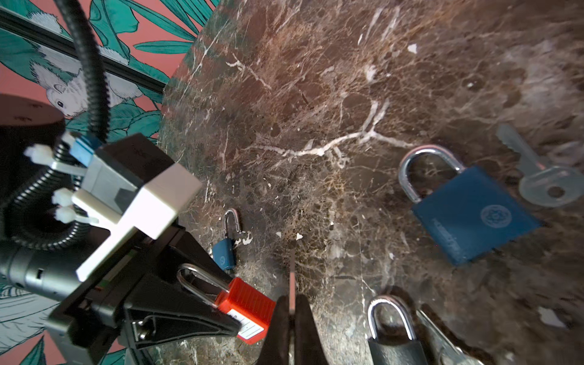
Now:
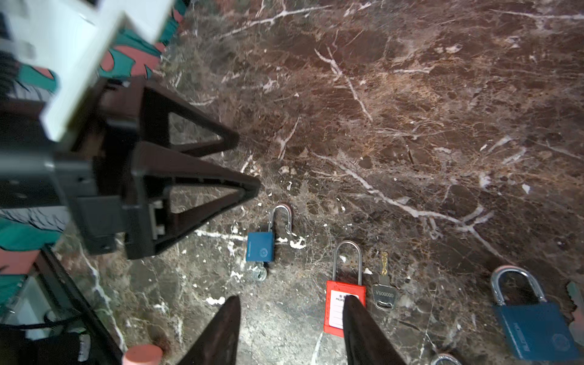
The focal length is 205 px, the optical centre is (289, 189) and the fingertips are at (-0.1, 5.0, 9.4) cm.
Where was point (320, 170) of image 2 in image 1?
[248, 161]
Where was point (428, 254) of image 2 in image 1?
[342, 187]
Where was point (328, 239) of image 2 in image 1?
[265, 222]
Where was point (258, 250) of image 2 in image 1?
[218, 260]
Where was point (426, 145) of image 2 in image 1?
[313, 77]
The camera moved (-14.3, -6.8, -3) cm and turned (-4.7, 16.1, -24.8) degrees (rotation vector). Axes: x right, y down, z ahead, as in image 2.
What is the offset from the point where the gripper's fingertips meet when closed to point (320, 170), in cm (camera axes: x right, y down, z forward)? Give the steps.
Match in image 1: (248, 161)
Lens distortion: small
With the camera's turn undone = (248, 161) rotated by (4.7, -16.1, 24.8) degrees = (205, 111)
Parallax in x = 205 - 320 = -115 px
Pixels from centre = 205 - 289 = -84 px
Depth = (focal length * move right - pixels from centre * move ahead) / parallax = (205 * (-14.3) - (-84) * (-3)) / (-115) = (-2931.5 - 252) / (-115) = -3183.5 / (-115) = 27.7 cm
Right of the camera ≈ 4.2 cm
Down from the camera ≈ -2.3 cm
From the fingertips = (right, down, depth) - fingertips = (4.2, -2.3, 27.7) - (-0.1, 5.0, 9.4) = (4.3, -7.3, 18.3) cm
Between the fingers? no
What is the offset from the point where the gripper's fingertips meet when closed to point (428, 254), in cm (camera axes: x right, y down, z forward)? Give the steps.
Match in image 1: (342, 187)
Lens distortion: small
With the camera's turn undone = (342, 187) rotated by (4.7, -16.1, 24.8) degrees = (285, 181)
Parallax in x = 285 - 428 = -143 px
Pixels from centre = 285 - 289 = -4 px
Depth = (focal length * move right - pixels from centre * move ahead) / parallax = (205 * (-14.3) - (-4) * (-3)) / (-143) = (-2931.5 - 12) / (-143) = -2943.5 / (-143) = 20.6 cm
Right of the camera ≈ 14.0 cm
Down from the camera ≈ 6.1 cm
From the fingertips = (right, down, depth) - fingertips = (14.0, 6.1, 20.6) - (-0.1, 5.0, 9.4) = (14.1, 1.1, 11.2) cm
Between the fingers? no
